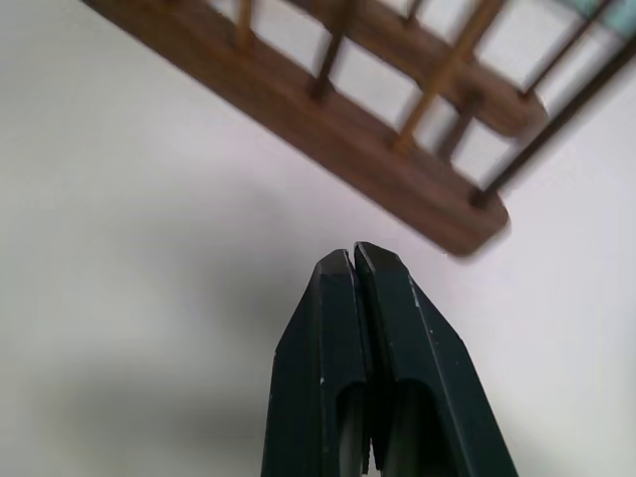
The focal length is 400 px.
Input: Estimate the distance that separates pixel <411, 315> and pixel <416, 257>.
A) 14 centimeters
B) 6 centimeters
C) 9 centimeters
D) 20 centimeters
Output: C
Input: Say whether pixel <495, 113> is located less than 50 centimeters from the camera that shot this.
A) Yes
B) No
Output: A
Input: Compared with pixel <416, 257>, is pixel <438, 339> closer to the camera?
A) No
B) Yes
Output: B
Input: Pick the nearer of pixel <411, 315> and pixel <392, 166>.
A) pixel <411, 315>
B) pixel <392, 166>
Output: A
